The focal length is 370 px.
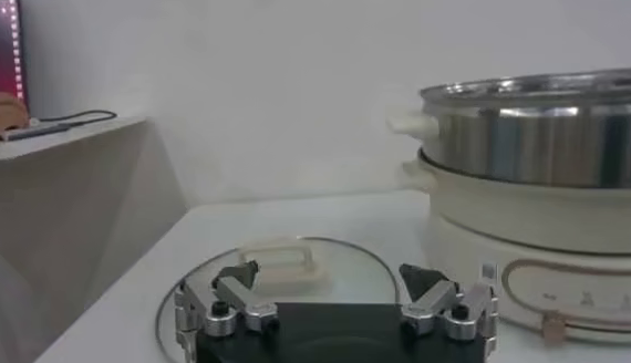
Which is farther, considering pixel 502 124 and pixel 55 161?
pixel 55 161

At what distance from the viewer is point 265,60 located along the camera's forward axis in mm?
698

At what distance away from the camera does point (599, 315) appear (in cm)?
29.7

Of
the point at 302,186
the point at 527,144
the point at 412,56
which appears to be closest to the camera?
the point at 527,144

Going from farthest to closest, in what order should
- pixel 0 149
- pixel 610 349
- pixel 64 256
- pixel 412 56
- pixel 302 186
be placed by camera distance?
pixel 64 256 → pixel 302 186 → pixel 412 56 → pixel 0 149 → pixel 610 349

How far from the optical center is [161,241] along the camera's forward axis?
63.3 centimetres

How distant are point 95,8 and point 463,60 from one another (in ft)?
2.330

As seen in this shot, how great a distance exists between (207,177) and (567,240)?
2.132 ft

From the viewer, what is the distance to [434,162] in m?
0.374

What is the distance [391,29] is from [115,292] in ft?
2.034

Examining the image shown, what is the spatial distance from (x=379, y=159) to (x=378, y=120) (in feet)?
0.259

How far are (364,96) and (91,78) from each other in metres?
0.555

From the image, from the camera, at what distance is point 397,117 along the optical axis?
1.352 ft

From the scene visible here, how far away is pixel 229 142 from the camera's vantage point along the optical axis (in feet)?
2.447

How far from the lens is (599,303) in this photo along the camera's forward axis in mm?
293

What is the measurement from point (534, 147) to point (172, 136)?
67.0cm

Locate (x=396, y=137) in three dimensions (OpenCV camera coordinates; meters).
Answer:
(0.160, -0.086, 0.714)

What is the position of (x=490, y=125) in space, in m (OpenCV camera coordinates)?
(0.144, -0.046, 0.296)

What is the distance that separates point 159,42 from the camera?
0.707 meters

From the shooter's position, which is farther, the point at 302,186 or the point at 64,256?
the point at 64,256

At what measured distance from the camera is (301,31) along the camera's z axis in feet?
2.228

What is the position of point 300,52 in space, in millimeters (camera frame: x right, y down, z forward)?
(-28, -244, 689)

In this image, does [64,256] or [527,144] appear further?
[64,256]
